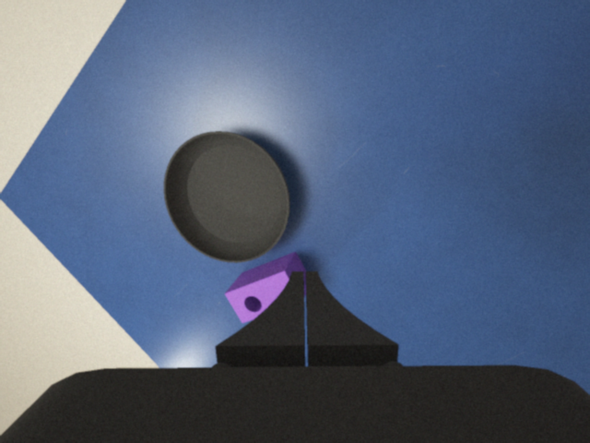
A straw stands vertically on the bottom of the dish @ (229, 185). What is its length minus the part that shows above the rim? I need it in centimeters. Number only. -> 2.4
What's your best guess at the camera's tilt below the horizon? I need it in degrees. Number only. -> 67
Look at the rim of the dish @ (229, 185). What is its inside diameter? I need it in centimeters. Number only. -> 14.4
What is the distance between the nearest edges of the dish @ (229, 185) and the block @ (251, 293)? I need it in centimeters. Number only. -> 1.8
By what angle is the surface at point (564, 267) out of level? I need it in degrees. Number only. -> 0
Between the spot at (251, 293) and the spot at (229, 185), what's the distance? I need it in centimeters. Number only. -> 12.6
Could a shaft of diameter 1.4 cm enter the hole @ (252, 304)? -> yes
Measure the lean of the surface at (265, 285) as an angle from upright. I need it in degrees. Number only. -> 90
